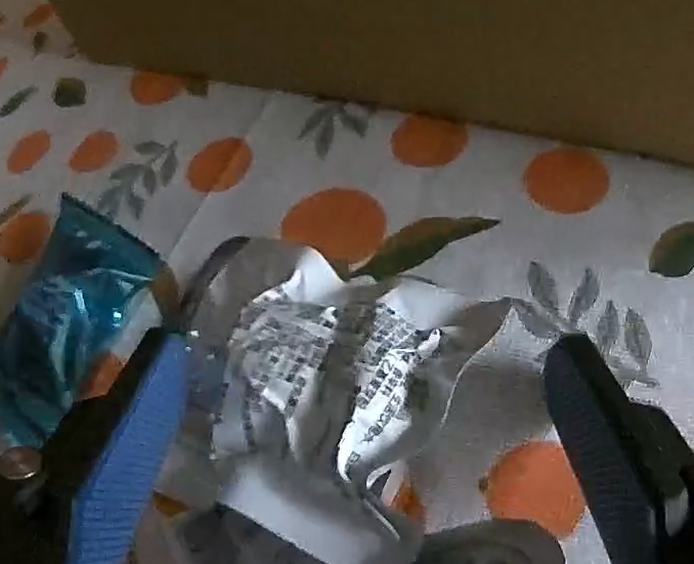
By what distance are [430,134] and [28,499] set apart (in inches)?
5.20

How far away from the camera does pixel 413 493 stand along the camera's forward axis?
0.122 m

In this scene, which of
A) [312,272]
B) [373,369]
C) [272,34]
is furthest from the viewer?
[272,34]

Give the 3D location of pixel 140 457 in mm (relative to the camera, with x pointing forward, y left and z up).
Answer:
(94, 32, -29)

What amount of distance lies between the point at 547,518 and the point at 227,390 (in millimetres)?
66

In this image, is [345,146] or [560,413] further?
[345,146]

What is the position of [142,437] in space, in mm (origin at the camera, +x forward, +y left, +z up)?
(96, 33, -26)

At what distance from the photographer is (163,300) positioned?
160mm

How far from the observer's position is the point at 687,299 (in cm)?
12.4

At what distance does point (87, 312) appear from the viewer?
148mm

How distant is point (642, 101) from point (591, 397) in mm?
72

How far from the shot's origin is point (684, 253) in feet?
0.423

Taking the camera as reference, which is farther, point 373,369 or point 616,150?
point 616,150

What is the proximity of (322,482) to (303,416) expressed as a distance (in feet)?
0.039

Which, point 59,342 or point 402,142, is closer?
point 59,342

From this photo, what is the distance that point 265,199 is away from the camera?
0.168 metres

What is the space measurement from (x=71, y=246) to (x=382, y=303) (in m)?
0.087

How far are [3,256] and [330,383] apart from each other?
137 millimetres

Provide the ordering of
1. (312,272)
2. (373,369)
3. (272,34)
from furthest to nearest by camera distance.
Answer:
(272,34)
(312,272)
(373,369)

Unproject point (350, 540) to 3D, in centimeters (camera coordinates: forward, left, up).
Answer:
(10.2, 0.0, -4.5)

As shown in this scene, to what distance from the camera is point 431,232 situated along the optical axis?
150 millimetres

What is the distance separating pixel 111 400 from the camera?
9.5 cm

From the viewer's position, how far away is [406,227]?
153 millimetres
